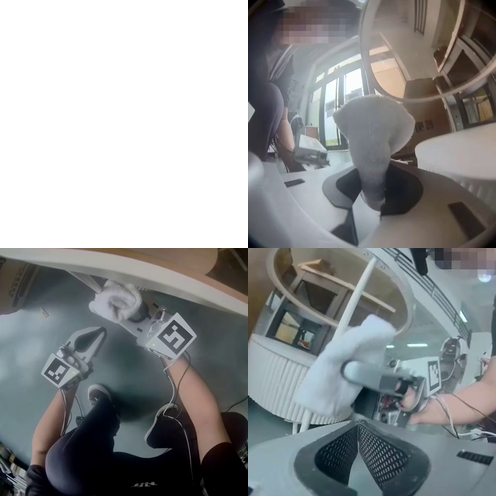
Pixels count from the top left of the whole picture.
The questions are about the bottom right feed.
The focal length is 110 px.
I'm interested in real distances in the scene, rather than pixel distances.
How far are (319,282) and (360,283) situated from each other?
74.3 cm

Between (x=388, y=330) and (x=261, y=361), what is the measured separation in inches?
10.08

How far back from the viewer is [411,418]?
213 millimetres

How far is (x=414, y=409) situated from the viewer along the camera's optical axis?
187 mm

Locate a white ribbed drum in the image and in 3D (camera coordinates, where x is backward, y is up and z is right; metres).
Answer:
(273, 383), at (-0.173, -0.026, -0.196)

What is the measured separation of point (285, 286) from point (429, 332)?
14.554 feet

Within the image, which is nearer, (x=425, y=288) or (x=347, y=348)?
(x=347, y=348)

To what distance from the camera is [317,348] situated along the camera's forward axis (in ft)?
2.19

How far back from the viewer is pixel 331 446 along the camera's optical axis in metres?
0.06

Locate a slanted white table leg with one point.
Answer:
(355,298)

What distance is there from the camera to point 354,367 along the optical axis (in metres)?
0.14

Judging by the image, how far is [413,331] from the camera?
432.8 centimetres

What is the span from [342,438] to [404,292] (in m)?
0.28

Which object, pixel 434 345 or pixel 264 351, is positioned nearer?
pixel 264 351

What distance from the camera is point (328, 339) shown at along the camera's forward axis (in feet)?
2.26

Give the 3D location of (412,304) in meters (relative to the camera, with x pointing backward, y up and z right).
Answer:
(-0.251, 0.167, 0.105)

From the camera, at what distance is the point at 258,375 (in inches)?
6.55

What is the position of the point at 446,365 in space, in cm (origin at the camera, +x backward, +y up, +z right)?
(-180.3, 10.7, 128.4)

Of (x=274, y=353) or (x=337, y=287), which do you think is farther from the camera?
(x=337, y=287)
